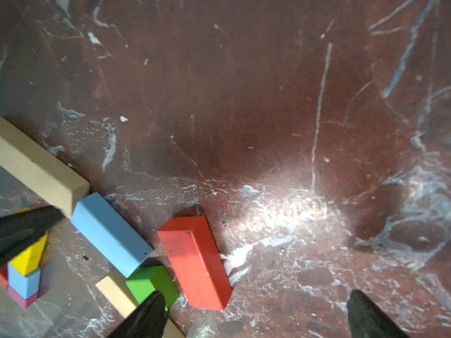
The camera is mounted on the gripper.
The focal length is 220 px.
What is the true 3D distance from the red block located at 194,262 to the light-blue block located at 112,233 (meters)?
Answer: About 0.070 m
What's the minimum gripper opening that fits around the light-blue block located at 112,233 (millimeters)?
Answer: About 30 mm
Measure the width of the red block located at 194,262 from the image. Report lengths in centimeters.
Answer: About 3.3 cm
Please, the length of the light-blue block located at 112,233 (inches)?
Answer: About 2.4 in
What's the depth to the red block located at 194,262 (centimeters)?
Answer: About 13.6 cm
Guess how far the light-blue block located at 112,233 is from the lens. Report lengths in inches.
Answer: About 6.2 in
